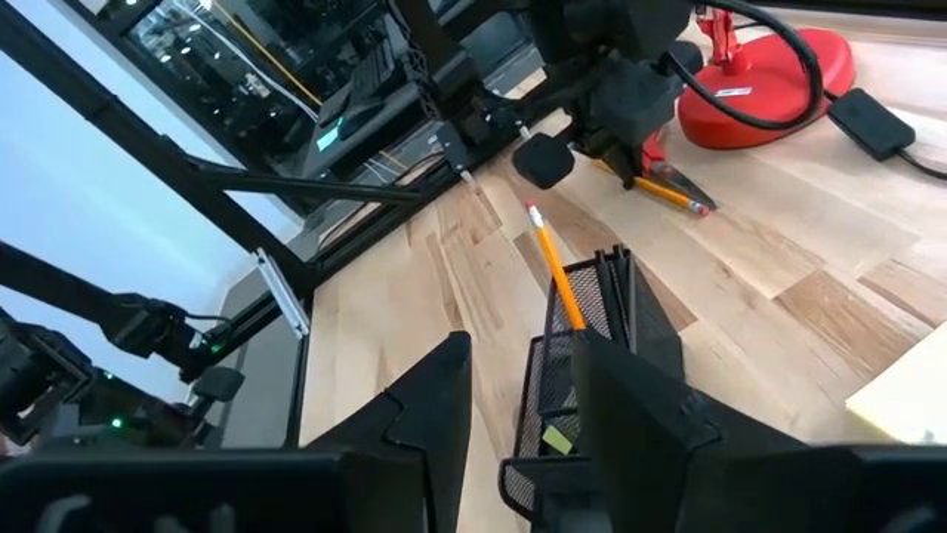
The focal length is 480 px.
**How far must I push the gripper forward so the fingertips line up with the pencil at (560, 279)? Round it. Say it as you would aloud.**
Nineteen centimetres.

**How far do I need to slide sideways to line up with the pencil at (560, 279)? Round it. Say it as you would aloud.**
Right by four centimetres.

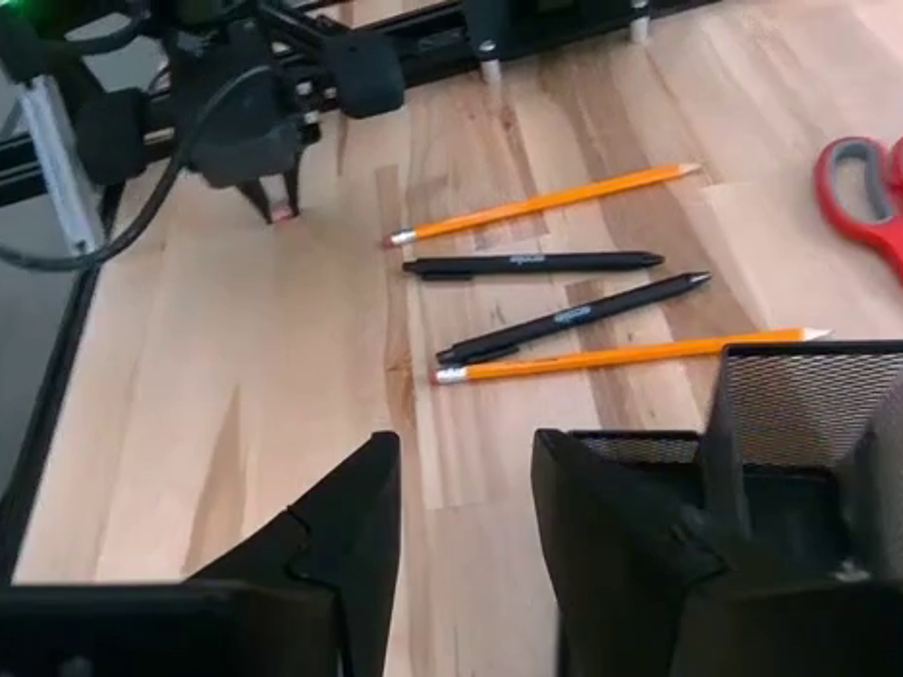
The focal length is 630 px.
**How far must I push the gripper forward so the fingertips line up with the orange pencil at (658, 174)? Round it. Say it as you would aloud.**
Twenty-eight centimetres.

**How far do I need to slide sideways to line up with the orange pencil at (658, 174)? Round it. Say it as you would aloud.**
Right by thirteen centimetres.

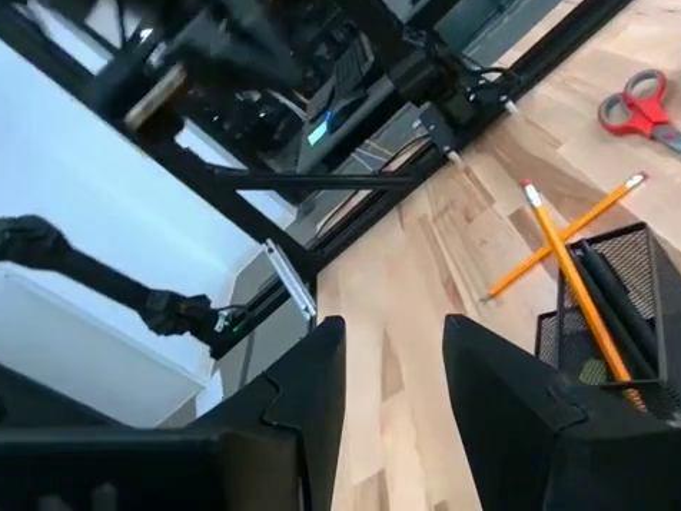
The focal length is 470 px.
**How far must I push the gripper forward so the fingertips line up with the pencil at (635, 181)? Round it. Say it as you would aloud.**
Thirty-three centimetres.

**How far do I need to slide sideways to line up with the pencil at (635, 181)? Round it. Say it as you would aloud.**
Right by twenty-five centimetres.

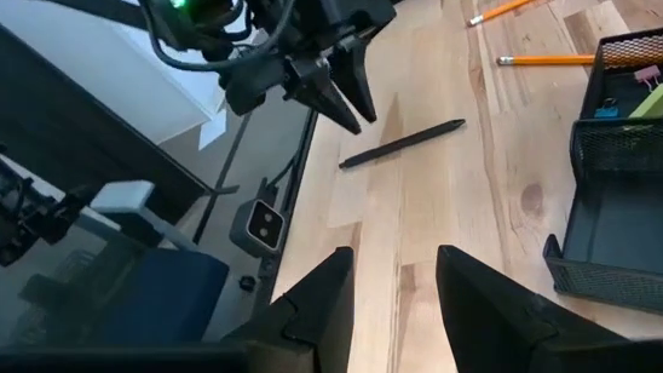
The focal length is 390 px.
**How far must I push the gripper forward so the fingertips line up with the organizer at (647, 258)? Round it. Say it as you would aloud.**
Eleven centimetres.

**How far do I need to slide sideways to line up with the organizer at (647, 258)? Round it. Say it as you would aloud.**
Right by sixteen centimetres.

